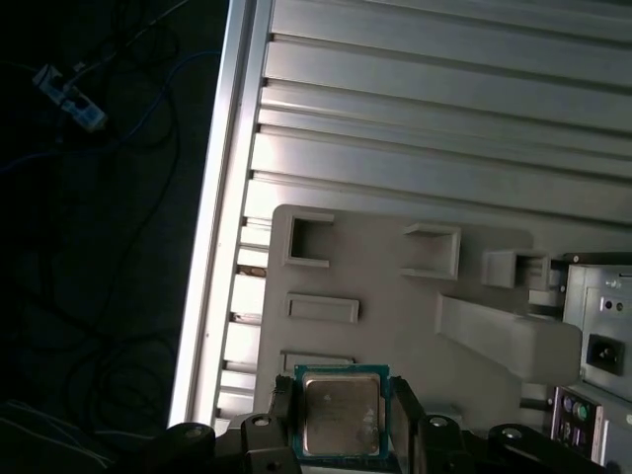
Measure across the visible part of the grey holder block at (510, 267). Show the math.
Physical span ~ 4.8 cm
Edges: (483, 265), (549, 271)
Span in pixels = sqrt((549 - 483)**2 + (271 - 265)**2) = 66 px
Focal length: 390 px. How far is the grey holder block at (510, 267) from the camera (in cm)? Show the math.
Depth = focal length * physical span / span in pixels = 390 * 4.8 / 66 = 28.4 cm
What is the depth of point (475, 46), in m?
0.337
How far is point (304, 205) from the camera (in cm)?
32.4
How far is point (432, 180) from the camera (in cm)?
33.1
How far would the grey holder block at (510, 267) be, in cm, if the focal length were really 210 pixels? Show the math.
Depth = focal length * physical span / span in pixels = 210 * 4.8 / 66 = 15.3 cm
